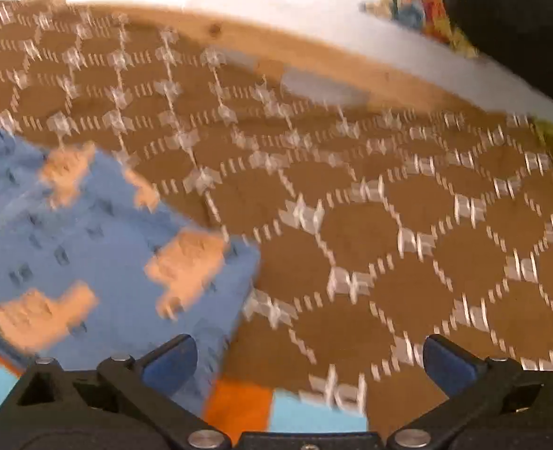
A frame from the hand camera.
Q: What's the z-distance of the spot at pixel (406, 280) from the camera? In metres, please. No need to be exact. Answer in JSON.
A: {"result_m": 0.25}
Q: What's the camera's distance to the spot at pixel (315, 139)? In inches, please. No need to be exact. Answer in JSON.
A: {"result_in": 17}
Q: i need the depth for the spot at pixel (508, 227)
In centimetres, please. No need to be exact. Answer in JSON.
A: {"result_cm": 27}
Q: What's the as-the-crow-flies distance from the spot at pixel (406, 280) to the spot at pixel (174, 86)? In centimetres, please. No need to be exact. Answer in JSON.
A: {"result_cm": 39}
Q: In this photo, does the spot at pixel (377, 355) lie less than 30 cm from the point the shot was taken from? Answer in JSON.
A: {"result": true}
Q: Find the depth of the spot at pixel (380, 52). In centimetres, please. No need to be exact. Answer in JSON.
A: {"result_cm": 54}
